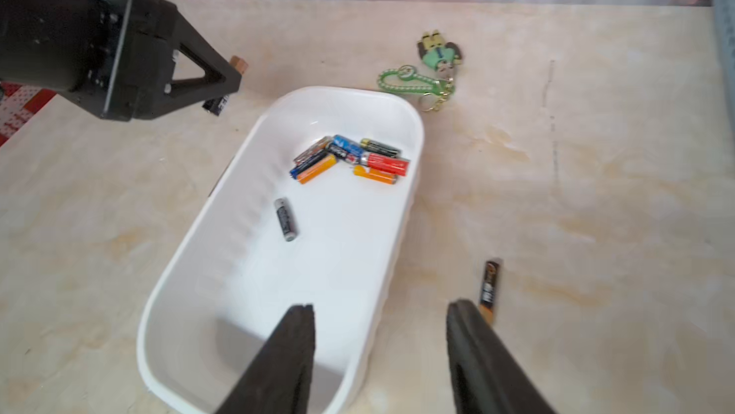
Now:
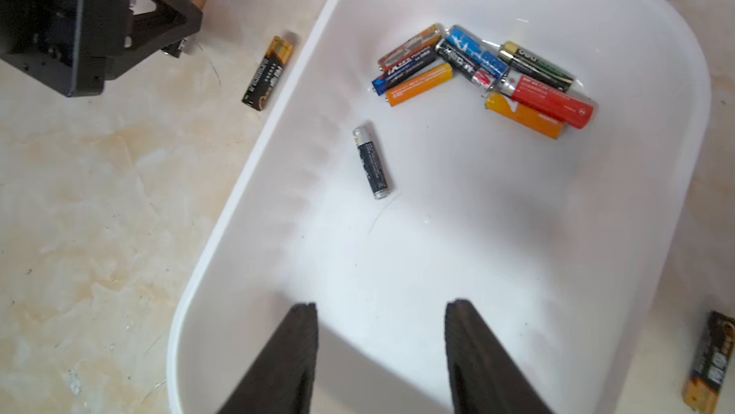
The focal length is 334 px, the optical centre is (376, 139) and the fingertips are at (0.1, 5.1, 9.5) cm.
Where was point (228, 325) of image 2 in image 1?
[184, 340]
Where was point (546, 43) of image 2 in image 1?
[383, 136]
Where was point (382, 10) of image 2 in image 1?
[294, 131]
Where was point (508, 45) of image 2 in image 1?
[364, 140]
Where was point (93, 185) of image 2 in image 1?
[95, 274]
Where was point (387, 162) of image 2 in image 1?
[295, 218]
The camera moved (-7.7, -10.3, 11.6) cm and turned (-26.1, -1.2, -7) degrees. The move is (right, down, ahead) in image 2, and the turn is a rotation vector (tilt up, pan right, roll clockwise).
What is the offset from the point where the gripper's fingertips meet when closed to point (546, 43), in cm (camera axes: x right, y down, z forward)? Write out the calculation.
Match in image 1: (383, 136)
Lens distortion: small
With the camera's turn undone = (383, 136) rotated by (26.1, 1.2, 7) degrees = (402, -26)
Parallax in x = 402 - 546 = -144 px
Pixels from centre = 402 - 376 = 26 px
Depth = (focal length * move right - pixels from centre * move ahead) / parallax = (334 * (-7.7) - 26 * 11.6) / (-144) = (-2571.8 - 301.6) / (-144) = -2873.4 / (-144) = 20.0 cm
Right of the camera ≈ 10.3 cm
Down from the camera ≈ -5.3 cm
Offset = (right, down, depth) - fingertips = (10.3, -5.3, 20.0) - (0.1, 5.1, 9.5) = (10.2, -10.4, 10.5) cm
Would closing now pinch that exact spot? no
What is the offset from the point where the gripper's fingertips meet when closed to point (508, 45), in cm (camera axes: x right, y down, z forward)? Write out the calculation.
Match in image 1: (364, 140)
Lens distortion: small
With the camera's turn undone = (364, 140) rotated by (26.1, 1.2, 7) degrees = (380, -24)
Parallax in x = 380 - 508 = -128 px
Pixels from centre = 380 - 376 = 4 px
Depth = (focal length * move right - pixels from centre * move ahead) / parallax = (334 * (-7.7) - 4 * 11.6) / (-128) = (-2571.8 - 46.4) / (-128) = -2618.2 / (-128) = 20.5 cm
Right of the camera ≈ 8.1 cm
Down from the camera ≈ -5.4 cm
Offset = (right, down, depth) - fingertips = (8.1, -5.4, 20.5) - (0.1, 5.1, 9.5) = (8.0, -10.5, 11.0) cm
Would closing now pinch that exact spot? no
